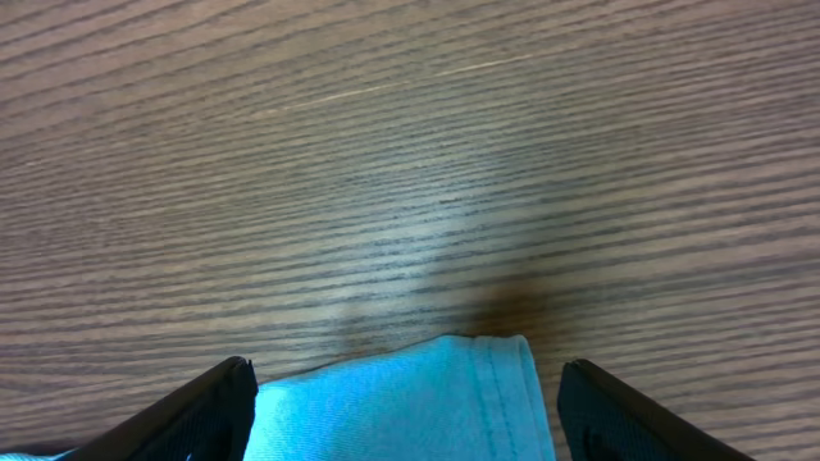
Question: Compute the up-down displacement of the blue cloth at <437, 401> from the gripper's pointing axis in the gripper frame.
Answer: From the hand camera's perspective, the blue cloth at <437, 401> is offset from the gripper centerline by 38mm down.

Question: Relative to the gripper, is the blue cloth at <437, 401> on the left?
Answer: No.

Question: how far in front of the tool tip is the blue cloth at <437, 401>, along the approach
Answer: Measured along the approach axis, the fingertips are short of the blue cloth at <437, 401> by 30mm.

